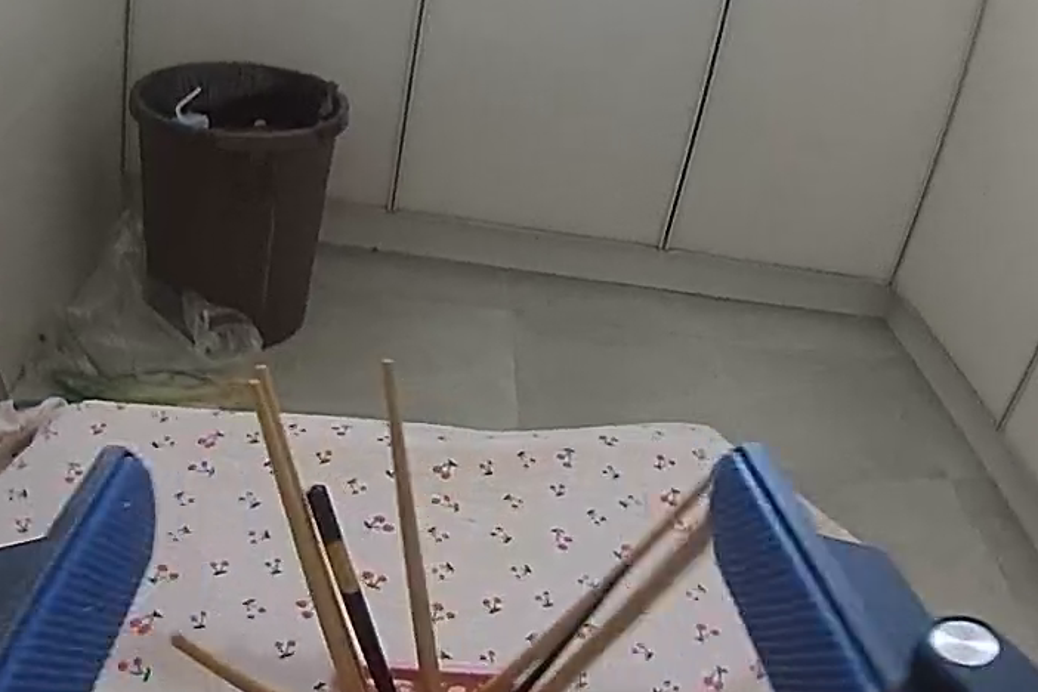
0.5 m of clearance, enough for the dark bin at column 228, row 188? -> Yes.
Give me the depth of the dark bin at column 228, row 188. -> 0.988 m.
